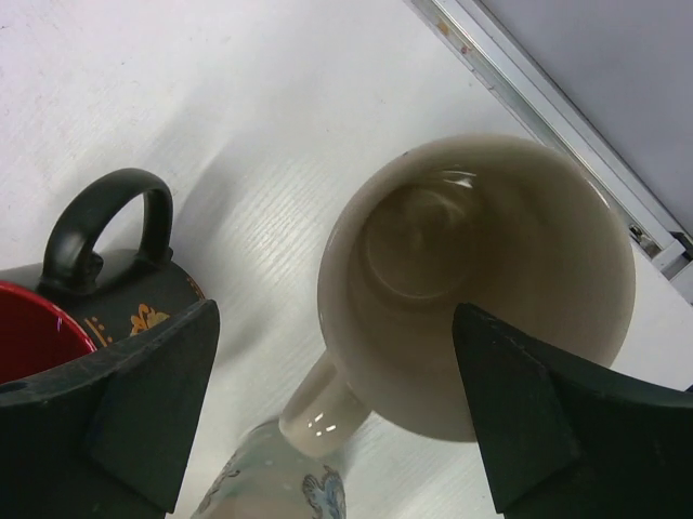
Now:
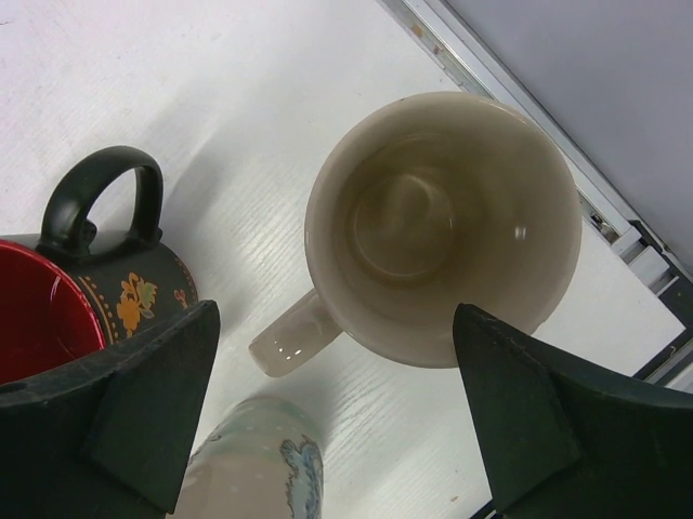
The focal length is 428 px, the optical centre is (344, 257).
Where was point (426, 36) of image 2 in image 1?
[452, 33]
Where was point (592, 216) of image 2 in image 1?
[631, 228]
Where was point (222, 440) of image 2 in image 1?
[240, 477]
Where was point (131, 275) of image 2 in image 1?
[141, 306]
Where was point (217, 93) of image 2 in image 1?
[228, 101]
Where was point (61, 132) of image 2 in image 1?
[63, 144]
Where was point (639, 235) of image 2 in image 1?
[683, 248]
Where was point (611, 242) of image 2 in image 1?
[651, 256]
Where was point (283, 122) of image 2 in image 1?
[299, 132]
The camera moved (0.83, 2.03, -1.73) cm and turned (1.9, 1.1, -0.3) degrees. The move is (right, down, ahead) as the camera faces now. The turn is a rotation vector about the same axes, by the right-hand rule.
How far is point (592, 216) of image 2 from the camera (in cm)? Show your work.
In image 1: (631, 228)
Lens distortion: small
With the camera's turn undone = (631, 228) rotated by (-1.9, -1.1, 0.3) degrees = (619, 244)
Shift in y = 244 - 216 = 28 px
Pixels from centre = 244 - 257 = -13 px
Depth = (focal length * move down - pixels from centre * move ahead) / shift = (428 * 2.03 - (-13) * (-1.73)) / 28 = (868.84 - 22.49) / 28 = 846.35 / 28 = 30.2 cm
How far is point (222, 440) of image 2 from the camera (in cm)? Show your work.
In image 1: (240, 477)
Lens distortion: small
With the camera's turn undone = (240, 477) rotated by (-1.9, -1.1, 0.3) degrees = (228, 496)
Shift in y = 496 - 440 = 56 px
Pixels from centre = 496 - 257 = 239 px
Depth = (focal length * move down - pixels from centre * move ahead) / shift = (428 * 2.03 - 239 * (-1.73)) / 56 = (868.84 - (-413.47)) / 56 = 1282.31 / 56 = 22.9 cm
